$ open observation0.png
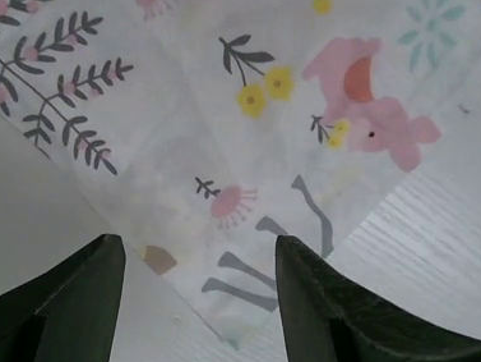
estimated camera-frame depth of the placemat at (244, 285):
0.237 m
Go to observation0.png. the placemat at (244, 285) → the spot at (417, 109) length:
0.120 m
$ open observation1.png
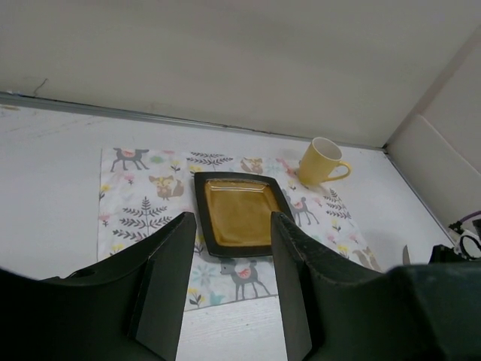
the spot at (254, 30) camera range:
0.635 m
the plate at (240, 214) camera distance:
0.591 m
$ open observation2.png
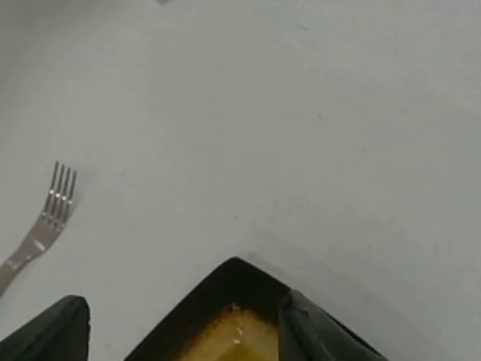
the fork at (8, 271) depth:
0.426 m
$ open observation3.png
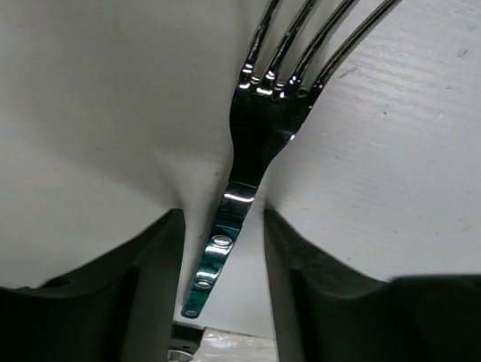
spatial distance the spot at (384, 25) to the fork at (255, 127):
0.045 m
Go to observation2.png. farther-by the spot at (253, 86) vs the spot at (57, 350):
0.336 m
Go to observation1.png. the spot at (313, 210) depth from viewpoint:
0.676 m
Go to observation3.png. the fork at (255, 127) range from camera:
0.110 m
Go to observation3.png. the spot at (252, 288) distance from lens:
0.201 m
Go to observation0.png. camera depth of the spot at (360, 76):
0.242 m
